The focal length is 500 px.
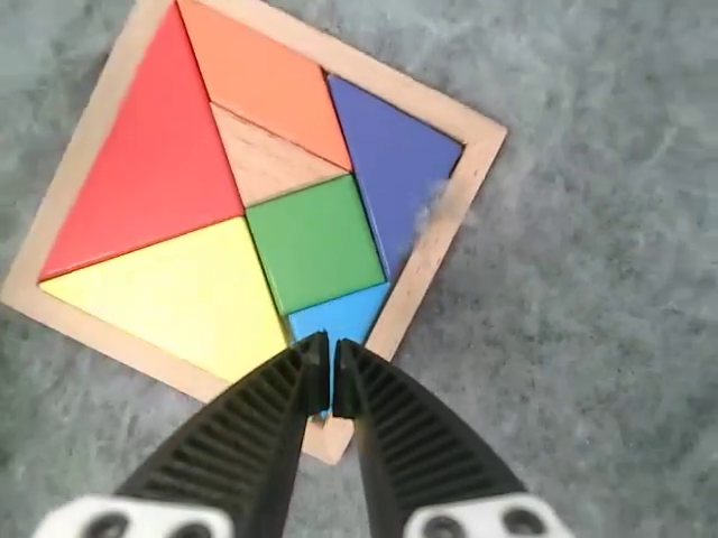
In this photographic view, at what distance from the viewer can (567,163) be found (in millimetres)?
168

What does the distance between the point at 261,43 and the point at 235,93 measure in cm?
1.9

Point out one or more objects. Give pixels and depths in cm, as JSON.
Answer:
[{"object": "square wooden tray", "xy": [471, 168], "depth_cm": 16.2}]

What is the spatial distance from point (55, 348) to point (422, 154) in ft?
0.460

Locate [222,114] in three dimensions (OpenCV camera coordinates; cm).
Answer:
(-4.8, -5.1, 16.7)

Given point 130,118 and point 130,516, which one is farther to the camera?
point 130,118

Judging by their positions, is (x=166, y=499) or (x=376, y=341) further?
(x=376, y=341)

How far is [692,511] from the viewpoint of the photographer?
0.167 m

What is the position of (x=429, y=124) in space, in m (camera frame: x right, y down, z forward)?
(0.019, -0.047, 0.165)

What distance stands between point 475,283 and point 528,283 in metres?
0.018

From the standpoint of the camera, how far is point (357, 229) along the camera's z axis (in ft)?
0.531

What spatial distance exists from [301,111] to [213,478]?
0.119m

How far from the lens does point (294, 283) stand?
16.2cm

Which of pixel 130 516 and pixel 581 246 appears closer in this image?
pixel 130 516

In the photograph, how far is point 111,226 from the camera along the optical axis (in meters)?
0.166

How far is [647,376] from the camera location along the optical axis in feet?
0.553

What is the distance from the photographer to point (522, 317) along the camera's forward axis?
0.556ft

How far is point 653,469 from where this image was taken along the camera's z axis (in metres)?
0.168
